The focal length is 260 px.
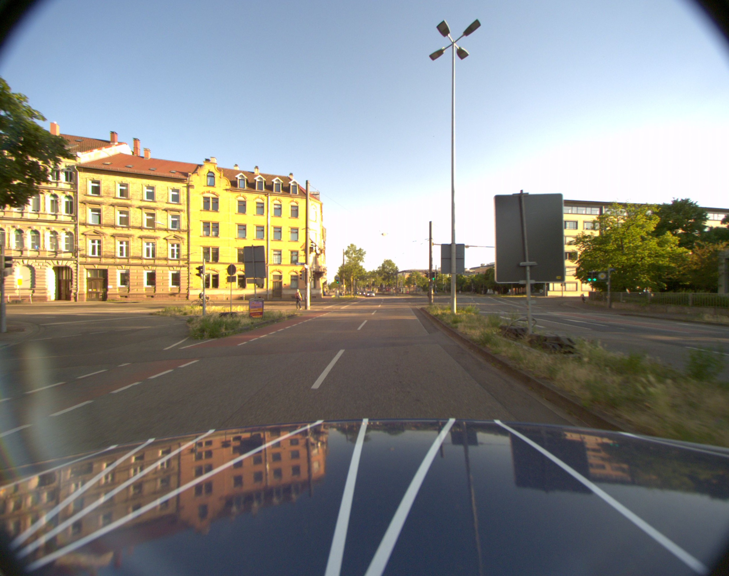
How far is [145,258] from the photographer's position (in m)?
31.8

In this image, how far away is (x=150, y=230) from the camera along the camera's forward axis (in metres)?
32.0

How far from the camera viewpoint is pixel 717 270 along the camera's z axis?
22.1m

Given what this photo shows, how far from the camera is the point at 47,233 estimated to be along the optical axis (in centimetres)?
2908

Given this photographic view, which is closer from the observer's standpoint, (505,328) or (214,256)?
(505,328)

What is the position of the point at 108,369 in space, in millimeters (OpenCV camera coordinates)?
(-5938, 1802, 5905)

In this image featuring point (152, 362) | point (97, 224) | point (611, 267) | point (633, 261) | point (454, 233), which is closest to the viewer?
point (152, 362)

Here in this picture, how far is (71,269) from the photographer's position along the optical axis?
30632 millimetres

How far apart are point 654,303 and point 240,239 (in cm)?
4217

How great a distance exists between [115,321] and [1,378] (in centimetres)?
1155

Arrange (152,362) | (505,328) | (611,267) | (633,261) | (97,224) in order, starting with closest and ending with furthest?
(152,362), (505,328), (633,261), (611,267), (97,224)

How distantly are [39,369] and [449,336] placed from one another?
10783mm

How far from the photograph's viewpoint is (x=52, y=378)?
5391mm

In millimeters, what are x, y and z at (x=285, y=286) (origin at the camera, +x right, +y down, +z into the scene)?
(-11716, -649, 37091)

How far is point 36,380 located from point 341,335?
23.7 ft

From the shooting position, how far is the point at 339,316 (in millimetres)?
15982

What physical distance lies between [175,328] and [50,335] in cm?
444

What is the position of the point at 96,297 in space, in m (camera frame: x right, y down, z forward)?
(-32.28, 0.77, 30.69)

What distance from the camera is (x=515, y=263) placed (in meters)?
5.66

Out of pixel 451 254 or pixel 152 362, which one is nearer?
pixel 152 362

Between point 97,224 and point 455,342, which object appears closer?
point 455,342

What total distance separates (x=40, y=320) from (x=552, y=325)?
28118 millimetres

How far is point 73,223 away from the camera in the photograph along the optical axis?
29606mm
